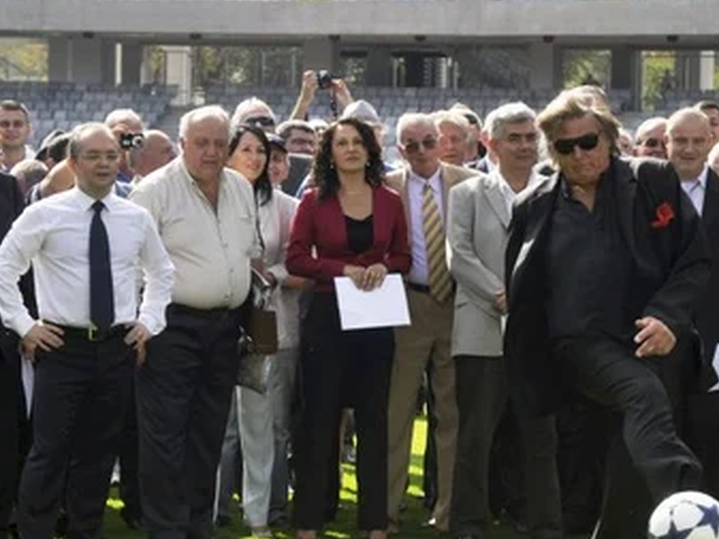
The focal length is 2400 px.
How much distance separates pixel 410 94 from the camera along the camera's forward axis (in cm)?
3628

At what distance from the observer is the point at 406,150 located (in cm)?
1238

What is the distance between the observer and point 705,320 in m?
11.1

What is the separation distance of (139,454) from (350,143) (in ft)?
6.01

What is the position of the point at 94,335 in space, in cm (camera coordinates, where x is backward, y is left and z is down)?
(-1069, 117, 29)

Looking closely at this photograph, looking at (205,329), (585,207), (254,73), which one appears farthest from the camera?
(254,73)

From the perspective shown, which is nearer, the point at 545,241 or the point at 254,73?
the point at 545,241

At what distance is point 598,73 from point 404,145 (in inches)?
975

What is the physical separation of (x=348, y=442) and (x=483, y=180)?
3.94 meters

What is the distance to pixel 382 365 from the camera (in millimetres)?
11860

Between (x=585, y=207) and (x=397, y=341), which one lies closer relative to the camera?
(x=585, y=207)

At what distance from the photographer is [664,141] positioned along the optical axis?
41.3ft

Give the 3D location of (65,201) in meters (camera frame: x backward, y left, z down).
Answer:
(-10.77, 1.31, -0.30)

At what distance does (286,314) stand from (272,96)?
23.9 m

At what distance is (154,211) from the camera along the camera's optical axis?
1147 cm

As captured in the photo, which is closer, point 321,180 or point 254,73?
point 321,180

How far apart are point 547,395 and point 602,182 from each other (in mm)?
862

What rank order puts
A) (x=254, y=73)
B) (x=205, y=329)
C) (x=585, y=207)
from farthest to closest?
(x=254, y=73)
(x=205, y=329)
(x=585, y=207)

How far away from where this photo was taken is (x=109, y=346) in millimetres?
10753

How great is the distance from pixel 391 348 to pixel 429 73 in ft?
83.2

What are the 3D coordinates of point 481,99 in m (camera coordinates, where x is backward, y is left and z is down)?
(-35.76, -1.81, -2.54)

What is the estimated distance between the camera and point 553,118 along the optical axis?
8.85 meters

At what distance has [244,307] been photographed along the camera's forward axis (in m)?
11.8
